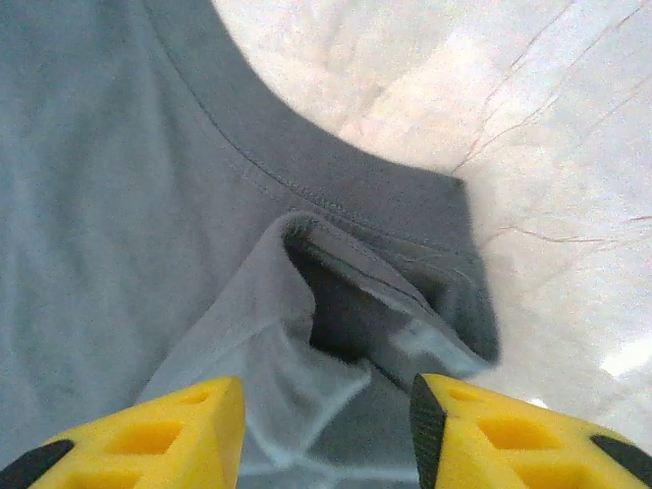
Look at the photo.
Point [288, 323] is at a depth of 5 inches.
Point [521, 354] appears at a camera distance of 5 inches.
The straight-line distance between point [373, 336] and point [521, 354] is 2 inches.
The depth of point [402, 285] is 5 inches.
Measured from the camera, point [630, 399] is 5 inches away.
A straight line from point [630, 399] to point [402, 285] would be 3 inches long.
